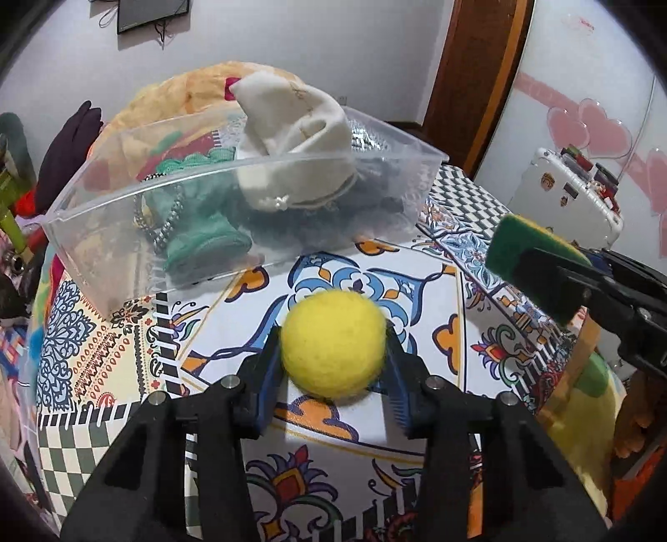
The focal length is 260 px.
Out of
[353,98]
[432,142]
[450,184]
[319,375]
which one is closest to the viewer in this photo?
[319,375]

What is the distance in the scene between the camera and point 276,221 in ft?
0.467

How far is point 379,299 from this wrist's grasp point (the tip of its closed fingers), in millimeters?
42

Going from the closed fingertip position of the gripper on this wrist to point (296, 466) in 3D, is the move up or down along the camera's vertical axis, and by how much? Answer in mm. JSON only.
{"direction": "down", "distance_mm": 49}

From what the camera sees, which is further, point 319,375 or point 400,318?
point 400,318

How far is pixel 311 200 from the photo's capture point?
14.2 centimetres

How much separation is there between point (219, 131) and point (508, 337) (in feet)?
1.027

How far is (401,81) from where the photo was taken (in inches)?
64.50

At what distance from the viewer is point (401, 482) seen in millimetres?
82

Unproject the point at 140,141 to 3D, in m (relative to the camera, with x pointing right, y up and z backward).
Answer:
(-0.187, 0.124, -0.171)

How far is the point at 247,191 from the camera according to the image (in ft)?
0.386

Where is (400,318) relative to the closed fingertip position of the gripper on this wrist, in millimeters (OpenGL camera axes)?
(40, 5, -18)

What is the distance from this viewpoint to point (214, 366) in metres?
0.112

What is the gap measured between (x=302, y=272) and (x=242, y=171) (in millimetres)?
78

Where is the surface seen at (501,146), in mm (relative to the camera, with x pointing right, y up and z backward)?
(835, 613, -973)

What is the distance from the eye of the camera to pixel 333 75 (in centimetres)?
139.3

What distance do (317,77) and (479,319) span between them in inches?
70.79

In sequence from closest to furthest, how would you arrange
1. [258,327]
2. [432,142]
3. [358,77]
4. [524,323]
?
[258,327] → [524,323] → [358,77] → [432,142]

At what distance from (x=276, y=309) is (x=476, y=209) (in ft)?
0.891

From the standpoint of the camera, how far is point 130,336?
0.111 m

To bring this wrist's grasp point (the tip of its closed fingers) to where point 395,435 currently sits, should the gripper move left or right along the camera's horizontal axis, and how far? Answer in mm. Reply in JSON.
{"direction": "right", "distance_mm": 29}

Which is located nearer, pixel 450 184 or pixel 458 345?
pixel 458 345

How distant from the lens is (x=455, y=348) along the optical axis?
0.449 ft

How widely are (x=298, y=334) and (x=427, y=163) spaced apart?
0.461ft

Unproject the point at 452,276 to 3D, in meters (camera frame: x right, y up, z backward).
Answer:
(0.091, -0.006, -0.181)

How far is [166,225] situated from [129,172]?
16.4 centimetres

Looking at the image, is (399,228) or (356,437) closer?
(356,437)
